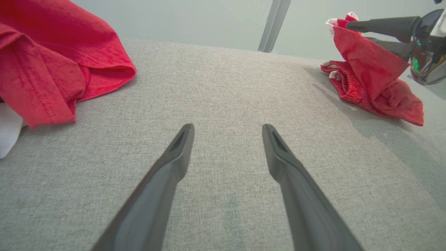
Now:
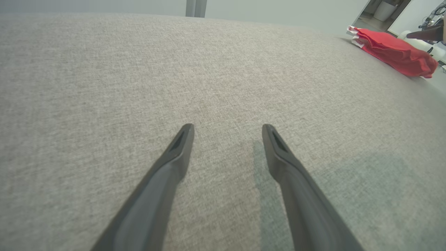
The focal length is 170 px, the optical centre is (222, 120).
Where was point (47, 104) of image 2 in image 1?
[215, 87]
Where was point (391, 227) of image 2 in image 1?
[365, 172]
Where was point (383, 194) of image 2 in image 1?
[366, 159]
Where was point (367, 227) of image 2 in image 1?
[349, 165]
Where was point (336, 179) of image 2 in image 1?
[338, 144]
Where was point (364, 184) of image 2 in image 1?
[356, 152]
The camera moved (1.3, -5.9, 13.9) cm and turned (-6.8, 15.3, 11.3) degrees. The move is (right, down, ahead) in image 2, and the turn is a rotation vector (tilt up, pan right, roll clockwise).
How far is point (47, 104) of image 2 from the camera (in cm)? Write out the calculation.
In image 1: (215, 87)
Lens distortion: too large to triangulate
Estimated depth ~ 9.4 cm
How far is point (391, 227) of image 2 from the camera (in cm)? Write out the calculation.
In image 1: (365, 172)
Lens distortion: too large to triangulate
Estimated depth ~ 9.7 cm
